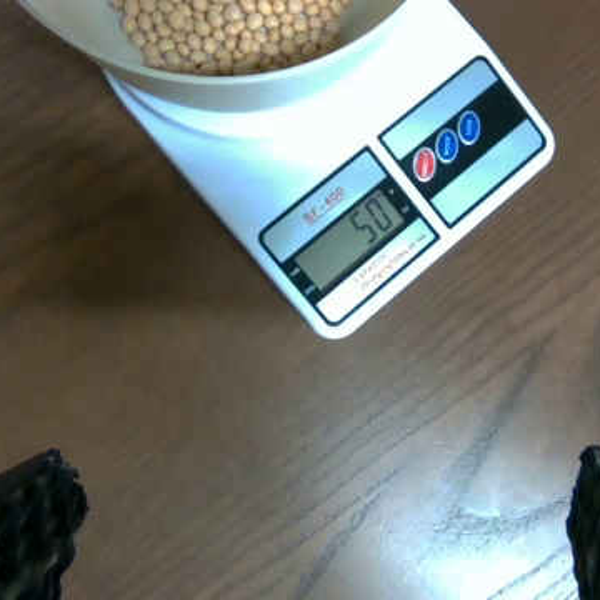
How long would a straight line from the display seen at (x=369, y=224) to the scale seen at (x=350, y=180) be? about 0.022 meters
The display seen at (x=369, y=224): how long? about 0.051 meters
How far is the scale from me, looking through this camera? about 0.252 meters
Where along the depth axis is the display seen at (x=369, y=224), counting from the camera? about 0.253 meters
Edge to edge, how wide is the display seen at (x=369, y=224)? about 0.019 meters
